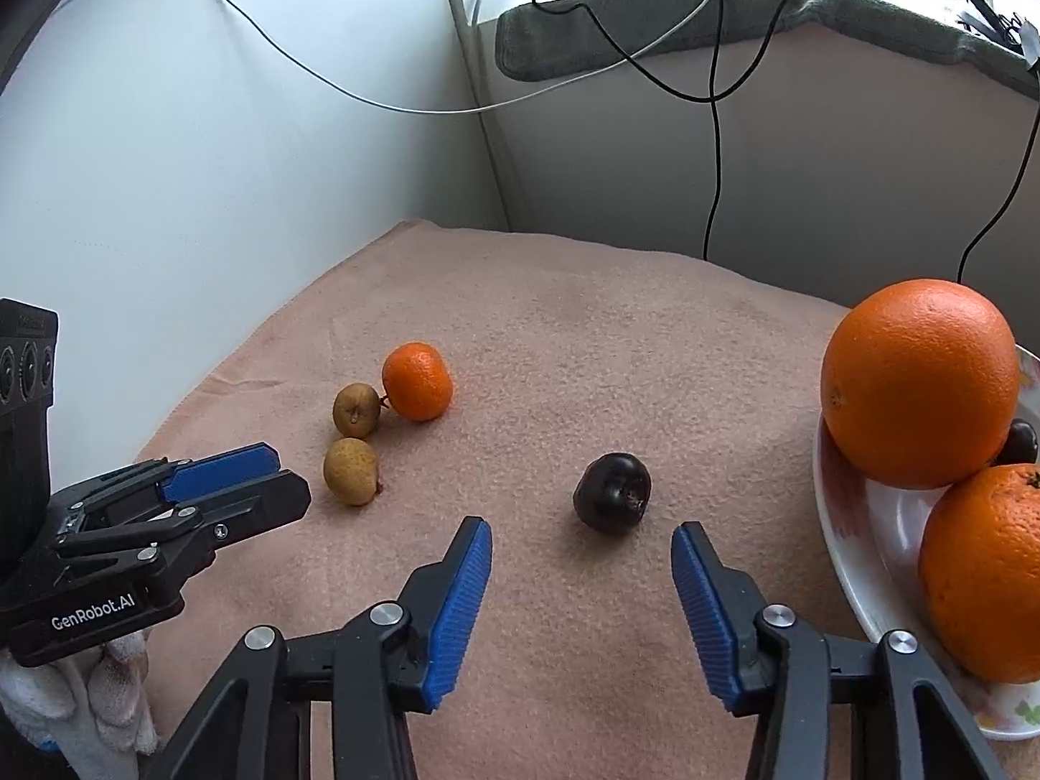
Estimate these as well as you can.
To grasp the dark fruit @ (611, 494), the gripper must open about 24 mm.
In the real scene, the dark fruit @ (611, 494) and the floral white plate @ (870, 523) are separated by 89 mm, point to point.
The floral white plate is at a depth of 119 mm.
